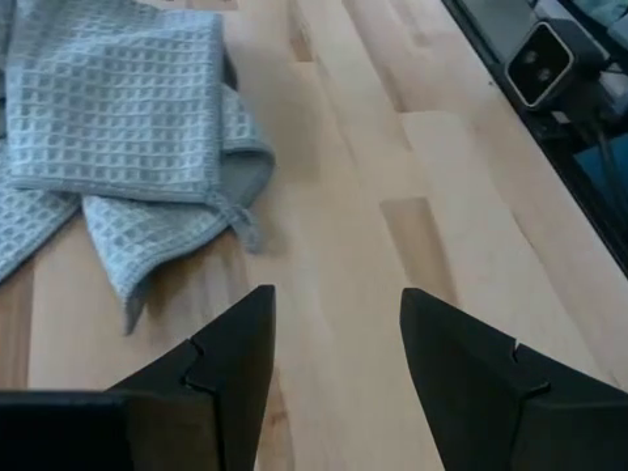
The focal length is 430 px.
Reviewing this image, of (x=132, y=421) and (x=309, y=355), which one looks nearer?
(x=132, y=421)

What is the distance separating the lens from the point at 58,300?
19.3cm

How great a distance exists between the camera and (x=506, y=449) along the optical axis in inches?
2.42

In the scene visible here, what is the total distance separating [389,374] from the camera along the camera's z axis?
20.0 cm

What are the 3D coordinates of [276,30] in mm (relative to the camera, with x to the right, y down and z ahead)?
(-29, -157, 324)

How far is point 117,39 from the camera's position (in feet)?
0.746

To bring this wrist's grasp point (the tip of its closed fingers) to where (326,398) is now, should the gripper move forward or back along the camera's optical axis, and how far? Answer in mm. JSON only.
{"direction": "forward", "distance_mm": 81}

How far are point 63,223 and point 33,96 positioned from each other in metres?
0.064

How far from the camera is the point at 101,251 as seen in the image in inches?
7.53

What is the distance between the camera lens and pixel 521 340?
0.220 m

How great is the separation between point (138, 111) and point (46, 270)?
9.3cm

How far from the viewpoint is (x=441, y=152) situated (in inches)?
11.07

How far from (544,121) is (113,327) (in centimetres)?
31.0

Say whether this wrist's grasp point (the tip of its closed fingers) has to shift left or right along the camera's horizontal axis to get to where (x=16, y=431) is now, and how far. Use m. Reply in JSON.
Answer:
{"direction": "left", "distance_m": 0.032}

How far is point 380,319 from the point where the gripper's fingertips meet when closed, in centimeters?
11.0

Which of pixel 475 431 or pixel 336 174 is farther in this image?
pixel 336 174

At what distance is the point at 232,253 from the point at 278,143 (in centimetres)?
8.2

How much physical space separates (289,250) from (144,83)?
0.394 ft

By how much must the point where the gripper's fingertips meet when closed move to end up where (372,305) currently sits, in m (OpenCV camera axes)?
(0.022, 0.015, 0.108)

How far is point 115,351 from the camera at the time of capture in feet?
0.608

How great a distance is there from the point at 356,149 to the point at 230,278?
118 millimetres

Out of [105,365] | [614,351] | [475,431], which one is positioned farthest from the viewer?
[614,351]

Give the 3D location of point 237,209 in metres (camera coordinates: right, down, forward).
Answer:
(-0.041, -0.013, 0.224)

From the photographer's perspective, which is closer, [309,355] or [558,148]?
[309,355]

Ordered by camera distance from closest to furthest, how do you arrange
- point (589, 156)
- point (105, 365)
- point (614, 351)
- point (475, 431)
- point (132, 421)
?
point (132, 421)
point (475, 431)
point (105, 365)
point (614, 351)
point (589, 156)

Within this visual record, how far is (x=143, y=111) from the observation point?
22.3cm

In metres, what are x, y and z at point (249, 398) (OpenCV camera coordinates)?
(-0.012, 0.030, 0.077)
